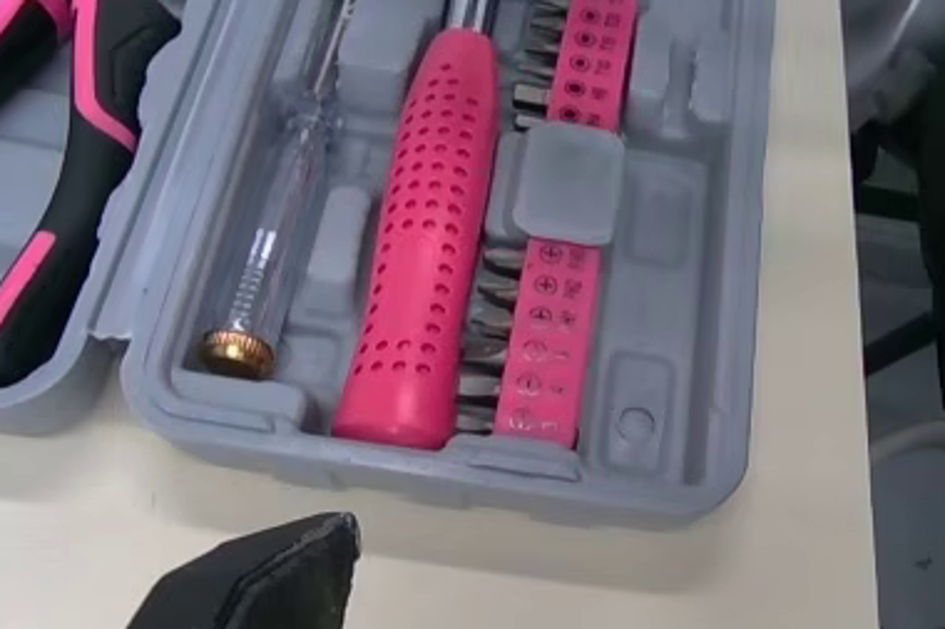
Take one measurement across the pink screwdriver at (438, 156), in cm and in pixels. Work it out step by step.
Physical size: about 2.1 cm
Edges: (394, 150), (490, 165)
Size in the image = sqrt((490 - 394)^2 + (165 - 150)^2) = 97 px
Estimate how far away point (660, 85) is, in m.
0.23
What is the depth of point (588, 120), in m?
0.22
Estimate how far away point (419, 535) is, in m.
0.19
